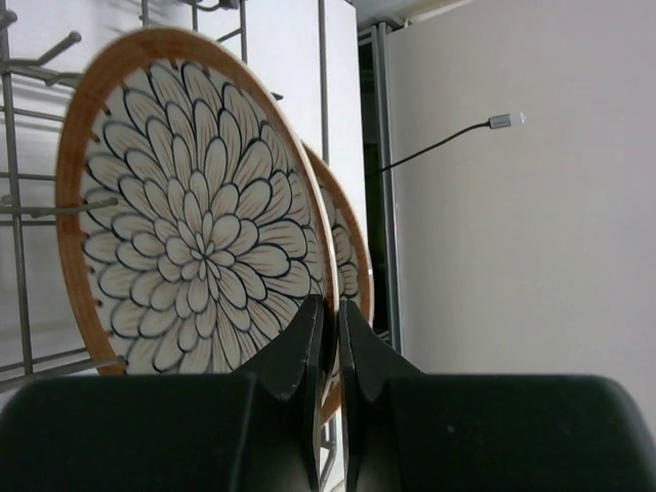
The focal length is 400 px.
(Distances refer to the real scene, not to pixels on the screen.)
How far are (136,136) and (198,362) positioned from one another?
0.408 ft

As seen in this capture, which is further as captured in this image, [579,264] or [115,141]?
[579,264]

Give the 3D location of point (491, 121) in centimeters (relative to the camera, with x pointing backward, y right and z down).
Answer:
(-61.5, 23.9, -19.9)

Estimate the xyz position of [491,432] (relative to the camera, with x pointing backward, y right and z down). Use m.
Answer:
(-0.031, 0.012, 0.014)

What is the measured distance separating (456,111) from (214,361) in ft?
2.25

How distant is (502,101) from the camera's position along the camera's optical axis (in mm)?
702

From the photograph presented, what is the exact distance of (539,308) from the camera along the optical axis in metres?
0.70

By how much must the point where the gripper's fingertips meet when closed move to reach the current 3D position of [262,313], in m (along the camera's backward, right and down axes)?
(-0.044, -0.032, 0.008)

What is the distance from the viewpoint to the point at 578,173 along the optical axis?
2.133ft

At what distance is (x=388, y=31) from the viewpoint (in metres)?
0.80

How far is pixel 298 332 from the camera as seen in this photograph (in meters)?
0.11

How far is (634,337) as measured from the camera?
24.67 inches

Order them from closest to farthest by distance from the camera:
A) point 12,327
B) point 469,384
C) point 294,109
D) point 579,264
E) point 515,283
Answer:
1. point 469,384
2. point 12,327
3. point 294,109
4. point 579,264
5. point 515,283

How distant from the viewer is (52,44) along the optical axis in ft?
0.92

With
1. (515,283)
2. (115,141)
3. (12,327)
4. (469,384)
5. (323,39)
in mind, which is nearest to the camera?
(469,384)

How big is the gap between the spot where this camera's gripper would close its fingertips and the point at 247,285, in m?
0.06

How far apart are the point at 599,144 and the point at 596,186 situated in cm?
6.6

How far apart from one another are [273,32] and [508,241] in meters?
0.52

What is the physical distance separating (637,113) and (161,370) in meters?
0.72

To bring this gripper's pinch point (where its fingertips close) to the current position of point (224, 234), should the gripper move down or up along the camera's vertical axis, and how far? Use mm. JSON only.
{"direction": "up", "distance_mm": 30}

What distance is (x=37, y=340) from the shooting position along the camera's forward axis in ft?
0.91

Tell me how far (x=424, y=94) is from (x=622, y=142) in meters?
0.34

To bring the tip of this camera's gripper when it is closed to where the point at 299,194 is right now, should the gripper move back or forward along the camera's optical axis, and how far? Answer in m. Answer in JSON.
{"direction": "forward", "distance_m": 0.025}

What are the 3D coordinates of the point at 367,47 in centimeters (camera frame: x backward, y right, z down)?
(-82.5, 6.6, -41.9)

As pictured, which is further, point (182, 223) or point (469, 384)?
point (182, 223)

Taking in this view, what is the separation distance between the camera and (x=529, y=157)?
68.7 cm

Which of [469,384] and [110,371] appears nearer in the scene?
[469,384]
